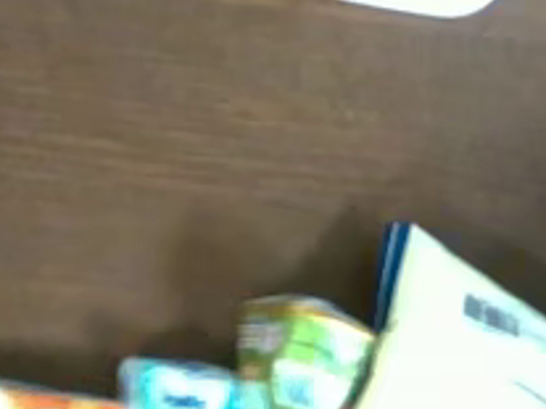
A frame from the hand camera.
<question>How far off is the spot at (291, 130) from the spot at (499, 54)?
A. 13.0 cm
B. 97.1 cm
C. 49.6 cm
D. 25.4 cm</question>
<answer>A</answer>
<question>Give me the direct distance from the spot at (286, 157) to the spot at (455, 22).
A. 3.7 cm
B. 12.7 cm
C. 6.8 cm
D. 23.7 cm</question>
<answer>B</answer>
<question>Looking at this photo, what's the depth of the spot at (455, 22)?
A. 107.9 cm
B. 50.1 cm</question>
<answer>B</answer>
<question>Depth to the spot at (286, 157), please.
A. 32.3 cm
B. 63.5 cm
C. 45.3 cm</question>
<answer>C</answer>
<question>Distance of the spot at (428, 17) relative to the spot at (22, 32)?
A. 22.2 cm
B. 35.1 cm
C. 14.0 cm</question>
<answer>A</answer>
